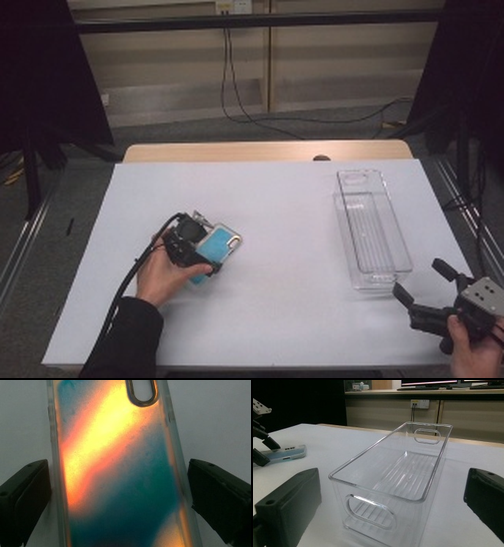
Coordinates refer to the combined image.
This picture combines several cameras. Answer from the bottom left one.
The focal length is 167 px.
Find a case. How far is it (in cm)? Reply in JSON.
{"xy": [119, 469], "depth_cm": 8.6}
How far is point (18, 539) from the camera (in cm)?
6.1
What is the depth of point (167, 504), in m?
0.082
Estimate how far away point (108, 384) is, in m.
0.096
